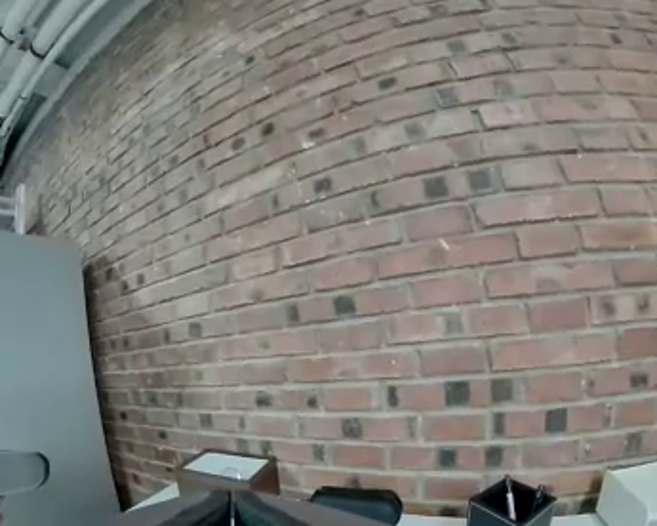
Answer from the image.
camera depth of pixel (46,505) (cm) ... 32
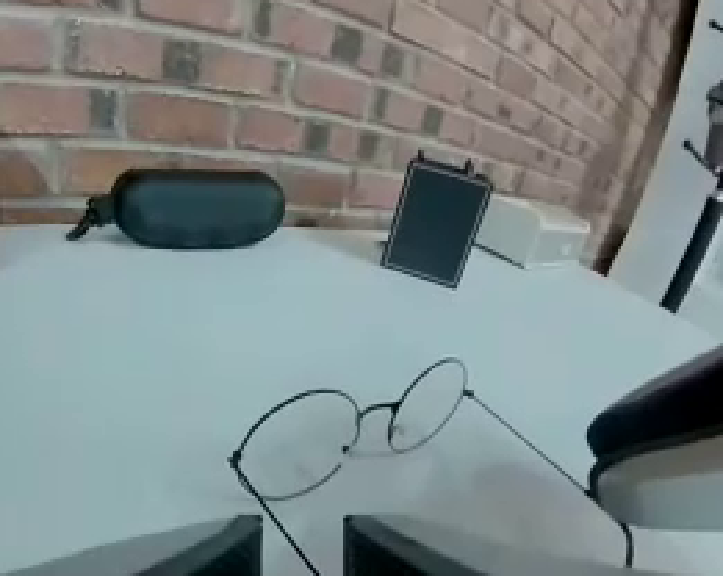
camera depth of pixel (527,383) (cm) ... 31
